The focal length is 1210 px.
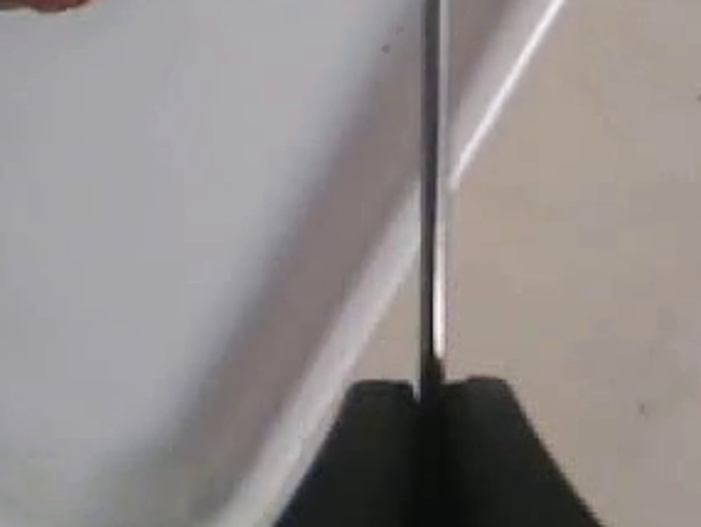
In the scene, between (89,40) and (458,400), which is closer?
(458,400)

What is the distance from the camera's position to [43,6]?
0.176 metres

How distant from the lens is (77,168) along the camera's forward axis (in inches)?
7.96

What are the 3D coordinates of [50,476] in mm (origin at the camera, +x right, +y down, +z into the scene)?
(-53, 38, 227)

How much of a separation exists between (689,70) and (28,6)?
0.101 m

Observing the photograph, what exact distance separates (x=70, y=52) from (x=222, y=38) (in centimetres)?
2.5

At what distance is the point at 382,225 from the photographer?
195mm

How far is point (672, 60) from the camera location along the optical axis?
18.6 cm

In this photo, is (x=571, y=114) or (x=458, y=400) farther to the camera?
(x=571, y=114)

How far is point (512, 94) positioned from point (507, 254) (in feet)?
0.092

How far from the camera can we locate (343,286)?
0.656ft

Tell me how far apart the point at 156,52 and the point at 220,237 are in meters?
0.033

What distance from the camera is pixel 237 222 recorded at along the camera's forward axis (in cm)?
20.4

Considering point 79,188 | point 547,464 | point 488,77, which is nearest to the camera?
point 547,464

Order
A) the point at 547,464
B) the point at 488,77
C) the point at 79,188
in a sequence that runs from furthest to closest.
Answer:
the point at 79,188, the point at 488,77, the point at 547,464

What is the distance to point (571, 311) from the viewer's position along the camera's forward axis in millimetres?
206

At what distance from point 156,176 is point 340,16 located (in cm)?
4.1

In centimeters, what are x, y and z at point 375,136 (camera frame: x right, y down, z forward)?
(0.4, -2.0, 19.3)

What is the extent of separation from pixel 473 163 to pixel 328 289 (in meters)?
0.032

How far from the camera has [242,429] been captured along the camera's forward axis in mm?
216

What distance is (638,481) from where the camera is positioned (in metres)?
0.219

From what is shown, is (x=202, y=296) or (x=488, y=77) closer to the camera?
(x=488, y=77)

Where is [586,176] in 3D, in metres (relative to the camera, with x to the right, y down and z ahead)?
(0.039, -0.014, 0.196)
